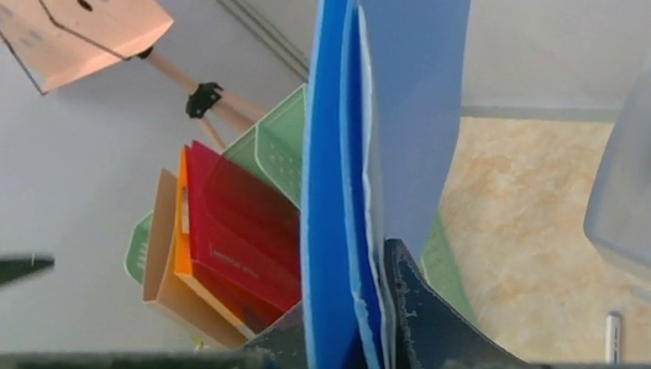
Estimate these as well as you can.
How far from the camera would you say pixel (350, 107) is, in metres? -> 0.094
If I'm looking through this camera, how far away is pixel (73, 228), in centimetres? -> 94.6
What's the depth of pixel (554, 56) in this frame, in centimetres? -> 64.8
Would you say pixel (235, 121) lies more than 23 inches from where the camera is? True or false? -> true
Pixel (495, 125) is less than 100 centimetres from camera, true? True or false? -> true
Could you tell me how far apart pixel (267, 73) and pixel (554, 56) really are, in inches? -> 23.9
